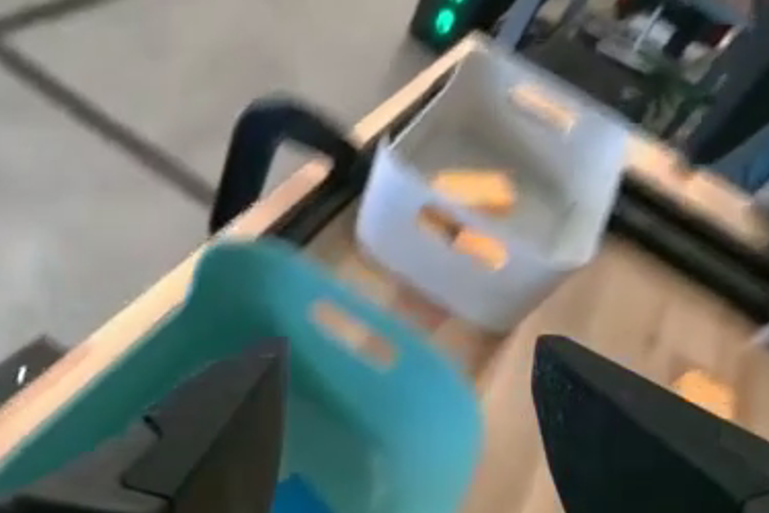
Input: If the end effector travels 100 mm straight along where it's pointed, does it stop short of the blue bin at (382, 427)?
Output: yes
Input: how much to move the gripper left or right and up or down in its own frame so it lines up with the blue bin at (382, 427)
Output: 1 mm to the left / 134 mm down
